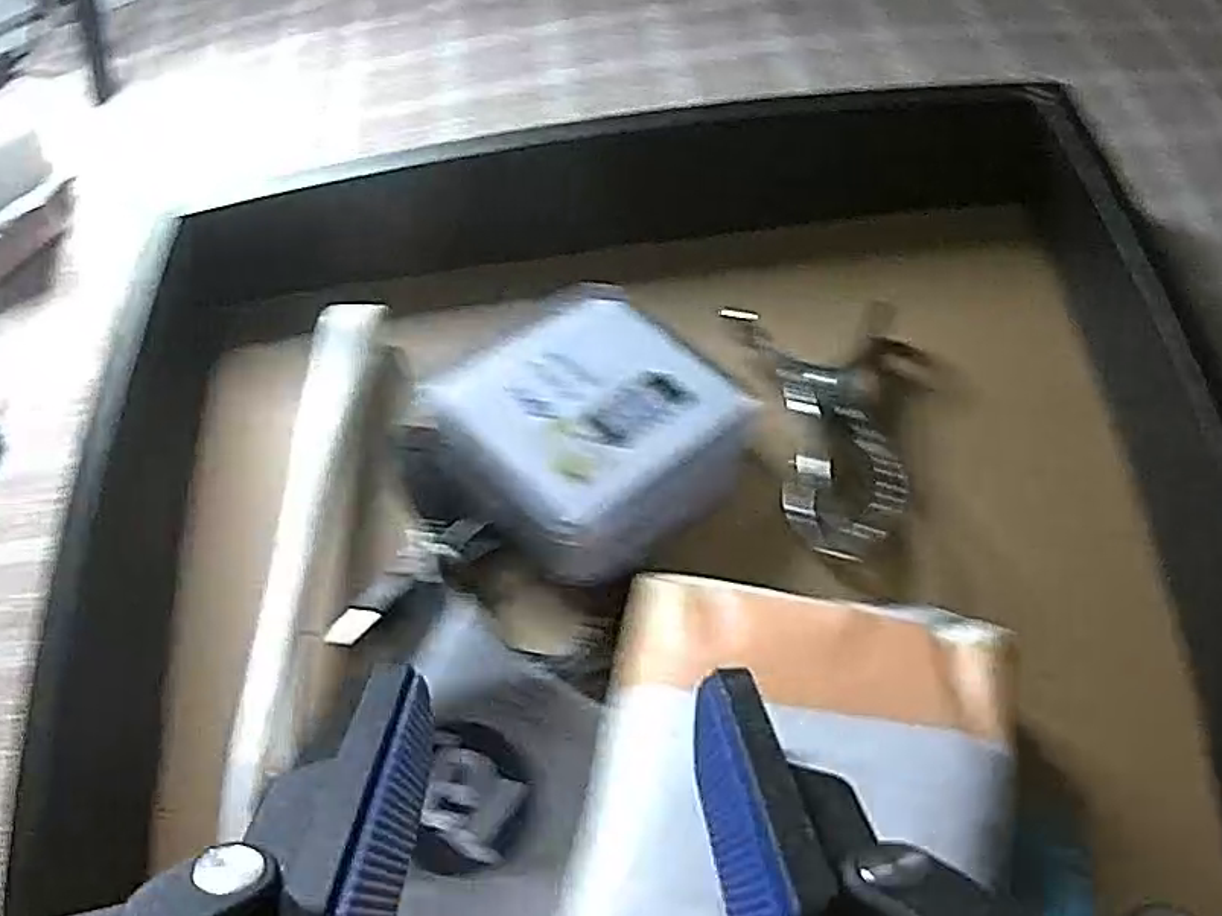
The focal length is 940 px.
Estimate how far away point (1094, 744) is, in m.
0.202
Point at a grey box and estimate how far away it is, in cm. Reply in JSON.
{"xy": [589, 425], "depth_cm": 23.8}
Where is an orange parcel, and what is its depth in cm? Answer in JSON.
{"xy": [863, 699], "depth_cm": 17.5}
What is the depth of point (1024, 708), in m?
0.211
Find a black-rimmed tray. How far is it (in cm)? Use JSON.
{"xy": [102, 501], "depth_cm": 24.7}
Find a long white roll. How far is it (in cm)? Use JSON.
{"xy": [315, 531], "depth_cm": 25.2}
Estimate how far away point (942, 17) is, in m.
0.363
